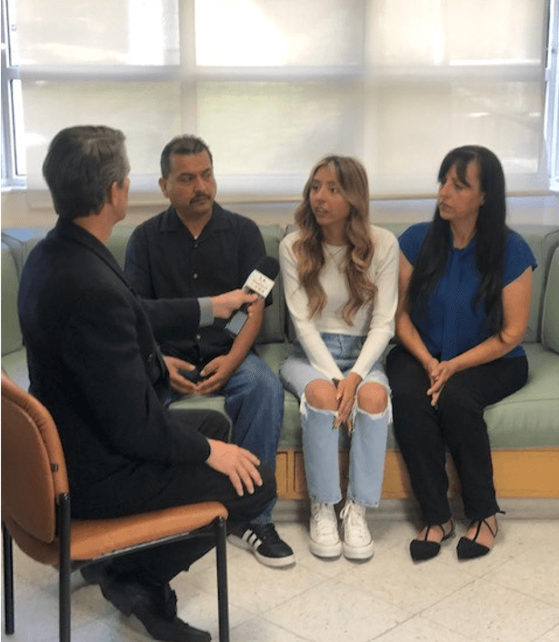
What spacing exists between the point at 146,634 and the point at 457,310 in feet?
4.85

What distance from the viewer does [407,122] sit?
4.39 metres

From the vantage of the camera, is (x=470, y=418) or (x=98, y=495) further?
(x=470, y=418)

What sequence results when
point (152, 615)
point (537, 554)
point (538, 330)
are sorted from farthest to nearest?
point (538, 330) > point (537, 554) > point (152, 615)

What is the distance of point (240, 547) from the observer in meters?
3.28

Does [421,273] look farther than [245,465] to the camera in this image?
Yes

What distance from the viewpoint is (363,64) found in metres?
4.35

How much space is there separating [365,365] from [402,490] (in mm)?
426

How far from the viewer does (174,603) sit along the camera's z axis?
272 centimetres

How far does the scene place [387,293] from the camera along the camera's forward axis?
3.47 metres

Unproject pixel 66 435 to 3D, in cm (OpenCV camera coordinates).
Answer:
(-46, 25, 228)

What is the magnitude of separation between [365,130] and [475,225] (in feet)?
3.34

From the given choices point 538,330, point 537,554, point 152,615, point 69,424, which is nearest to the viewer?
point 69,424

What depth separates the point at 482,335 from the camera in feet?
11.5

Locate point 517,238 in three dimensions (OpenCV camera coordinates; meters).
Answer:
(0.79, -0.27, 3.53)

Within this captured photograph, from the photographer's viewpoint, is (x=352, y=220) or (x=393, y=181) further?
(x=393, y=181)

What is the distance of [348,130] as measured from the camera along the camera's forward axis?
4.39 m

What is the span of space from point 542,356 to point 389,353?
592 mm

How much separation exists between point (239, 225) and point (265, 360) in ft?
1.63

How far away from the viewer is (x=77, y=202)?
7.50 feet

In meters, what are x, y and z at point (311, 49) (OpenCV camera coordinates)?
(0.13, -1.11, 4.32)

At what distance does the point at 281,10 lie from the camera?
14.0 ft

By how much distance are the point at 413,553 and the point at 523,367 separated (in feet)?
2.52
